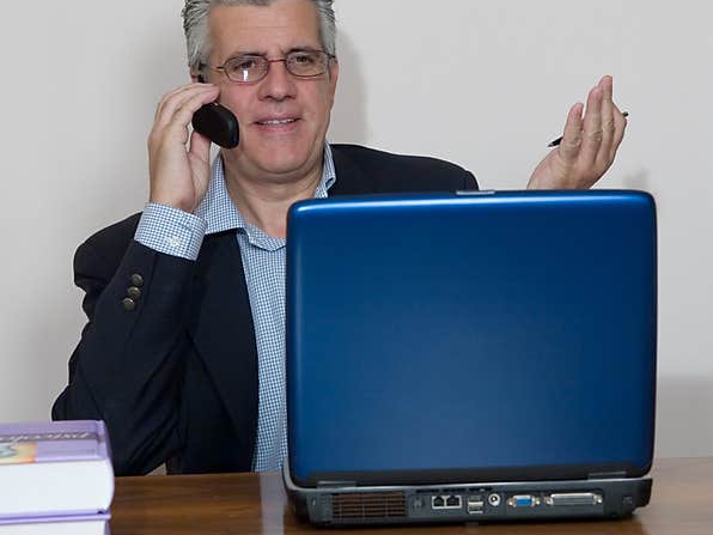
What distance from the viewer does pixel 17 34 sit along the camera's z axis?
298 centimetres

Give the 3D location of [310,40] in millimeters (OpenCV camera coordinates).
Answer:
(-82, -405, 2435)

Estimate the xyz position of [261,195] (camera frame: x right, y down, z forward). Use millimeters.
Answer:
(-172, -129, 2466)

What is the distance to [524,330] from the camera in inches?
58.6

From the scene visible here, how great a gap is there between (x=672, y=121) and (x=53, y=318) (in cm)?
147

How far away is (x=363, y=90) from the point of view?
305cm

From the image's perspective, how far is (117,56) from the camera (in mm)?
3006

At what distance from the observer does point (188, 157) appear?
216 cm

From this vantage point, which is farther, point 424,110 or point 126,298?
point 424,110

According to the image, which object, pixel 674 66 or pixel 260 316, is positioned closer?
pixel 260 316

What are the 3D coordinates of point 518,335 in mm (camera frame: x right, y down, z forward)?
(176, 74, 1489)

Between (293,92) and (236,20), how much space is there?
166mm

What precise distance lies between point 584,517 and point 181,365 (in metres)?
0.75

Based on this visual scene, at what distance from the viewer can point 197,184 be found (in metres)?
2.21

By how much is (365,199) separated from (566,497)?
41cm

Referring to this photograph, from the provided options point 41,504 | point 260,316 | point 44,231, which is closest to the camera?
point 41,504

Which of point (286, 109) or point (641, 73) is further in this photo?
point (641, 73)

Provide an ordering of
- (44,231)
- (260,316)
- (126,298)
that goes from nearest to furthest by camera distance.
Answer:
(126,298) → (260,316) → (44,231)

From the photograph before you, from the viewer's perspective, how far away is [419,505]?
5.06 feet

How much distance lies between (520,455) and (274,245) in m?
0.96

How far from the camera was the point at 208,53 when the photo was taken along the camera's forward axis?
246 centimetres

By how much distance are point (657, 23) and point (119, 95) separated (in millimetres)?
1209

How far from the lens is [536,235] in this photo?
1479mm
